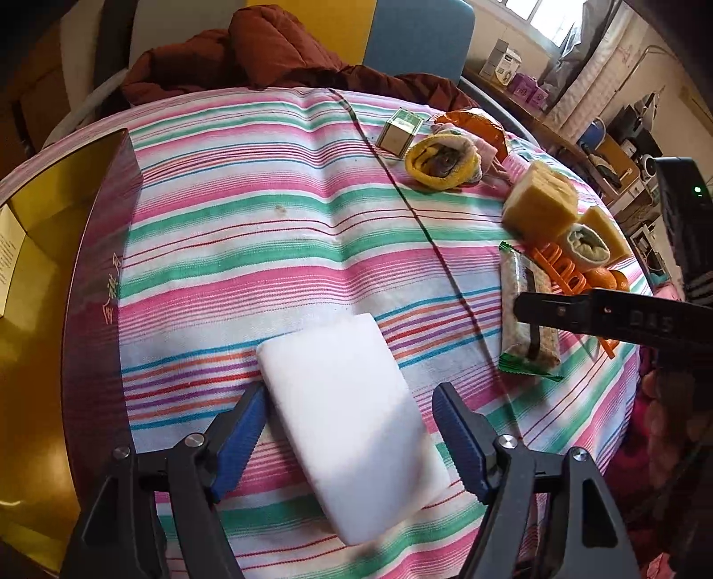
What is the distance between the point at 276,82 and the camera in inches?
10.19

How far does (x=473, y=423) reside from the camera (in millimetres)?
84

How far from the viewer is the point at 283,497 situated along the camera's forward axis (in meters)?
0.099

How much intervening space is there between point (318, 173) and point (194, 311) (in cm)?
15.4

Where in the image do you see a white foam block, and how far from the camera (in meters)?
[348,419], 0.103 meters

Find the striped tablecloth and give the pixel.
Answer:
(267, 222)

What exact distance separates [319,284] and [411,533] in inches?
5.83

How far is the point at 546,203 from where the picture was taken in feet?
0.604

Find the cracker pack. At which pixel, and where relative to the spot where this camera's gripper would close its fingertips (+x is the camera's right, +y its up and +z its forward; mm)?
[512,276], offset (118, 59, 45)

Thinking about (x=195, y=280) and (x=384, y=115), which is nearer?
(x=195, y=280)

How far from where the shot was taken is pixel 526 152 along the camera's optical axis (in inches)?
14.21

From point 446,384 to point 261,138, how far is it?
0.794 feet

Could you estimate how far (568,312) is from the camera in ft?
0.365

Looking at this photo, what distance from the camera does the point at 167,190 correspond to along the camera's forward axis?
15.8 cm

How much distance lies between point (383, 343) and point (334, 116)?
0.261 metres

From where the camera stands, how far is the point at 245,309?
5.26 inches

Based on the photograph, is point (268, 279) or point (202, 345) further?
point (268, 279)

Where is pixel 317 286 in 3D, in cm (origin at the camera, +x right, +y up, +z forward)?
(-1.9, 1.3, 15.3)

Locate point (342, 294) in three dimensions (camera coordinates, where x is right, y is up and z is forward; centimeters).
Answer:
(-0.5, 0.9, 16.0)

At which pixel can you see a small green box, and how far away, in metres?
(398, 129), 0.208 metres

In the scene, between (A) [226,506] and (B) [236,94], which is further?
(B) [236,94]
